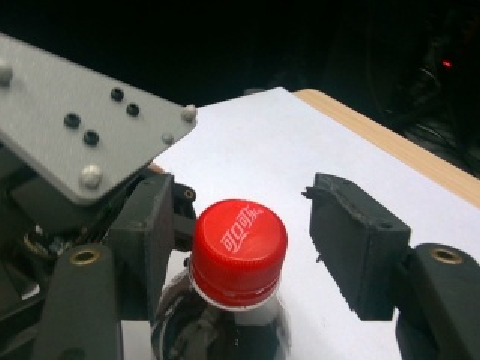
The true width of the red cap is 3.0 centimeters.
